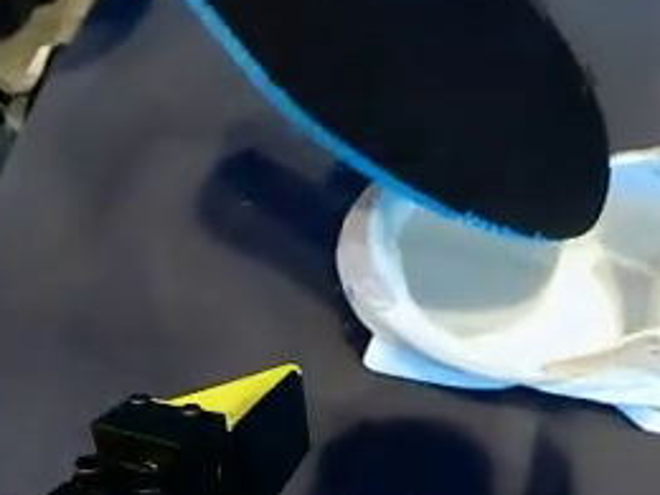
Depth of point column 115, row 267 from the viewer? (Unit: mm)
328 millimetres
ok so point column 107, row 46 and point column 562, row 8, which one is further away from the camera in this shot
point column 107, row 46
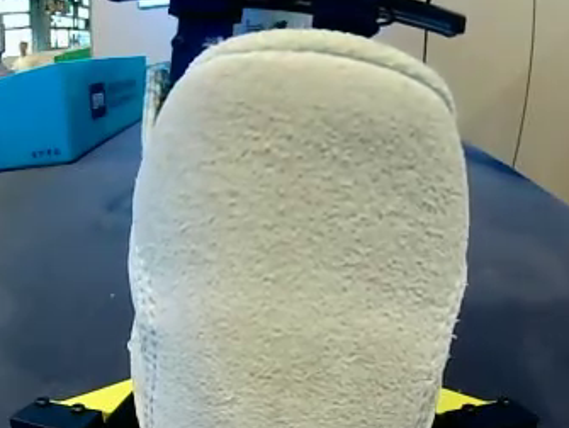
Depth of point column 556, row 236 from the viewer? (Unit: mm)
274 millimetres
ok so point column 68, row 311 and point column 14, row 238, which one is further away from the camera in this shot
point column 14, row 238
